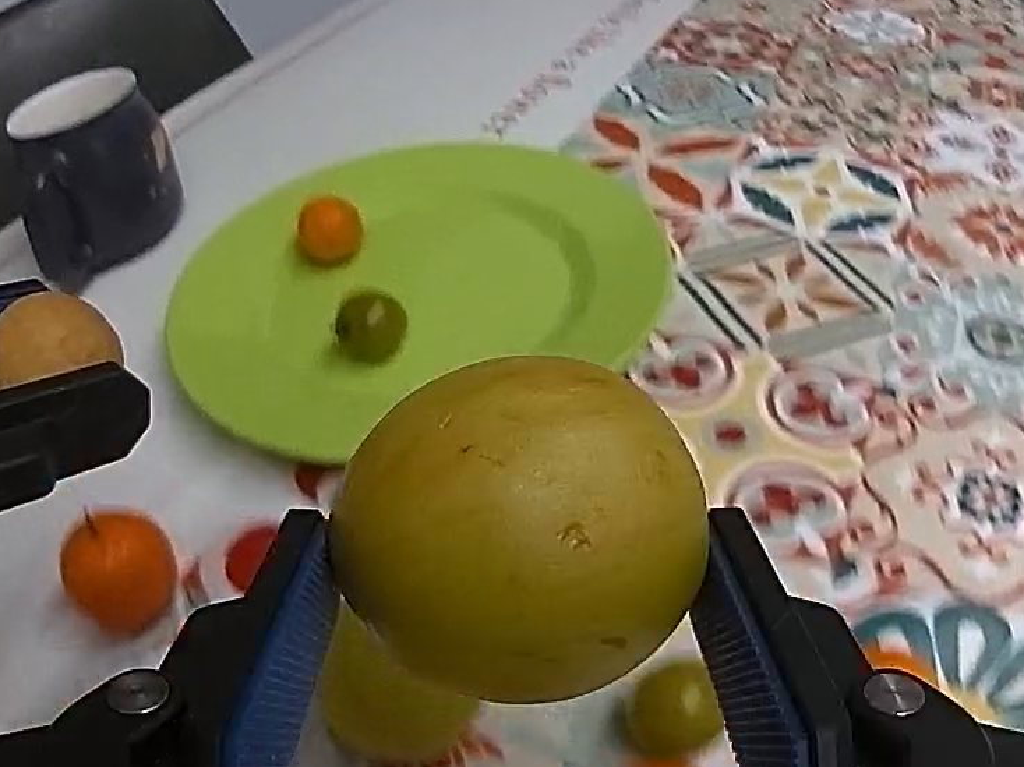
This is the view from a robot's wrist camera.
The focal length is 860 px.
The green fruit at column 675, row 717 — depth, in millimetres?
~200 millimetres.

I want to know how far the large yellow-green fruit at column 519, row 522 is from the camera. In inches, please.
~3.8 inches.

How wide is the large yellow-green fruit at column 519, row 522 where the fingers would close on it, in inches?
~1.8 inches.

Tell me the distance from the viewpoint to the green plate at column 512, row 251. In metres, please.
~0.396 metres.

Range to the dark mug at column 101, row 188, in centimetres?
~40.1 centimetres.

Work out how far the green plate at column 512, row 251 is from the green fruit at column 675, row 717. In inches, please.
~9.4 inches.

